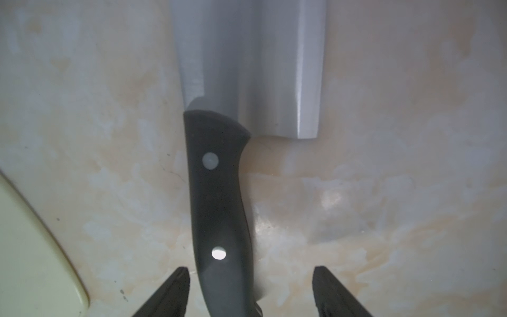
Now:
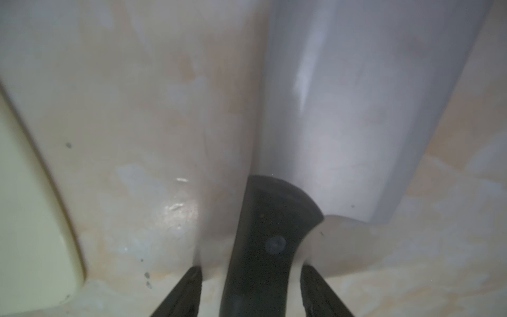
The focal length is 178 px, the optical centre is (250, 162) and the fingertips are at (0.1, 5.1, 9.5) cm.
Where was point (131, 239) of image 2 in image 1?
[105, 267]
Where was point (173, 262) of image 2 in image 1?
[133, 279]
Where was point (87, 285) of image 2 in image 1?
[91, 304]
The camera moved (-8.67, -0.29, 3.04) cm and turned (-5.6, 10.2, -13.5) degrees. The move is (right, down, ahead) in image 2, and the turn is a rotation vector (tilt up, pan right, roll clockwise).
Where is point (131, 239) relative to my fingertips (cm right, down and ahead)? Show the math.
Match in image 1: (105, 267)
Lens distortion: small
With the camera's turn undone = (105, 267) rotated by (5.6, -10.2, 13.5) degrees = (29, 218)
Parallax in x = 29 - 131 = -102 px
Pixels from centre = 29 - 250 = -221 px
Depth = (focal length * move right - pixels from centre * move ahead) / parallax = (178 * (-8.67) - (-221) * 3.04) / (-102) = (-1543.26 - (-671.84)) / (-102) = -871.42 / (-102) = 8.5 cm
Right of the camera ~ -5.7 cm
Down from the camera ~ 3.4 cm
Offset = (right, down, depth) - fingertips = (-5.7, 3.4, 8.5) - (0.1, 5.1, 9.5) = (-5.8, -1.7, -1.0) cm
Between the fingers? no
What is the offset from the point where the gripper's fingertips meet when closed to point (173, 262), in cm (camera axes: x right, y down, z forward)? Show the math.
Match in image 1: (133, 279)
Lens distortion: small
With the camera's turn undone = (133, 279) rotated by (5.6, -10.2, 13.5) degrees = (63, 235)
Parallax in x = 63 - 173 = -110 px
Pixels from centre = 63 - 250 = -187 px
Depth = (focal length * move right - pixels from centre * move ahead) / parallax = (178 * (-8.67) - (-187) * 3.04) / (-110) = (-1543.26 - (-568.48)) / (-110) = -974.78 / (-110) = 8.9 cm
Right of the camera ~ -3.9 cm
Down from the camera ~ 4.6 cm
Offset = (right, down, depth) - fingertips = (-3.9, 4.6, 8.9) - (0.1, 5.1, 9.5) = (-4.0, -0.5, -0.6) cm
Between the fingers? maybe
